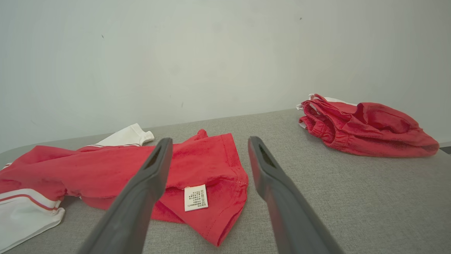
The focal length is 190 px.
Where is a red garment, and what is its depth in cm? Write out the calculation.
Location: (365, 129)
Edges: (365, 155), (373, 103)
Size in pixels = √((373 − 365)² + (155 − 103)²) = 53 px
Real size ≈ 7.8 cm
Depth = focal length × real size ÷ size in pixels = 190 × 7.8 ÷ 53 = 28.0 cm
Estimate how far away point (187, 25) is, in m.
0.54
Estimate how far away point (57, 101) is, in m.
0.65
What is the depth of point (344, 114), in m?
0.28
